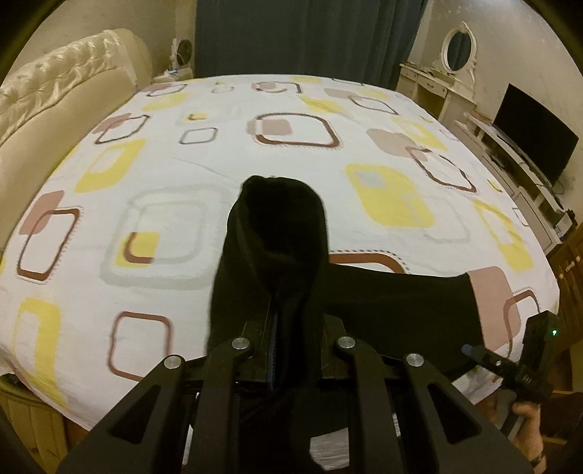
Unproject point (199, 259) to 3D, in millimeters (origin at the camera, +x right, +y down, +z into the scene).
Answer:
(-144, 25, 320)

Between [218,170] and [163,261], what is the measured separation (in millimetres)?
243

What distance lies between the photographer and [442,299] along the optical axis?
28.4cm

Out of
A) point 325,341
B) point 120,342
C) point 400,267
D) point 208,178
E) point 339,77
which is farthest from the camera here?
point 339,77

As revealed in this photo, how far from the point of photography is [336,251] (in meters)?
0.35

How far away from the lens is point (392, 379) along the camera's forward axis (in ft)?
0.20

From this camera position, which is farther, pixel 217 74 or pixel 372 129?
pixel 217 74

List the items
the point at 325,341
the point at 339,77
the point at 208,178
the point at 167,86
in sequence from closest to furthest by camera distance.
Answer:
the point at 325,341
the point at 208,178
the point at 167,86
the point at 339,77

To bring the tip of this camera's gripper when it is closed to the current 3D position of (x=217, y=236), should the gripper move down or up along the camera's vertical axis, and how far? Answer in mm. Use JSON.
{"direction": "up", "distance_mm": 45}

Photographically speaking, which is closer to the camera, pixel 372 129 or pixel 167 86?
pixel 372 129

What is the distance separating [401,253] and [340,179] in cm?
21.2

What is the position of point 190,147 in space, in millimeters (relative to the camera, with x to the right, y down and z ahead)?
(-276, -255, 515)

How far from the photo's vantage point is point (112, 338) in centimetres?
22.0

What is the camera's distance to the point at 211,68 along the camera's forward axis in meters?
2.02

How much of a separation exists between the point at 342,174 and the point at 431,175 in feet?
0.99

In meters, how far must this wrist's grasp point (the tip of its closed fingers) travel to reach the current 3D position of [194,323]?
0.20

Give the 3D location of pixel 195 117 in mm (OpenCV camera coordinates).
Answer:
(-350, -446, 650)

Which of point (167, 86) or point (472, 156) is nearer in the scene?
point (472, 156)

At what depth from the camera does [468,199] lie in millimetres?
503

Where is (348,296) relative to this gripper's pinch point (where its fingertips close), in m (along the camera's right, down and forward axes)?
(0.071, 0.034, 0.147)

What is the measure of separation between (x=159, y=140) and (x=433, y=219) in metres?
0.78

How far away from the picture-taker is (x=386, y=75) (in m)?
2.27

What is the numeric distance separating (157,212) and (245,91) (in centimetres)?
82.4

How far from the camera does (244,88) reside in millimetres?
907

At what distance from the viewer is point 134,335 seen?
232 mm

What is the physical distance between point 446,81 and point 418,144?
223.4 cm

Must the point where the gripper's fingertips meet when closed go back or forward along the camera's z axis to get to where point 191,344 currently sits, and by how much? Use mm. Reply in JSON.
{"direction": "forward", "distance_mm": 111}
